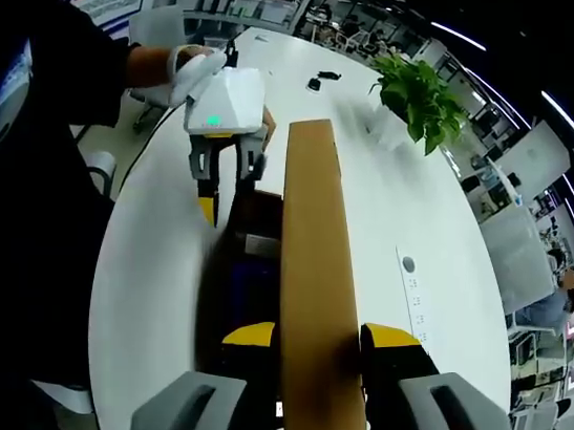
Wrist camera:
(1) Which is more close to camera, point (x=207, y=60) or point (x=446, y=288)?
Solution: point (x=207, y=60)
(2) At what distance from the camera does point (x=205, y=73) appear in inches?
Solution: 5.9
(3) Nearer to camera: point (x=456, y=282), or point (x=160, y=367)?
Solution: point (x=160, y=367)
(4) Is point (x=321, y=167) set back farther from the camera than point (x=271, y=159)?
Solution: nope
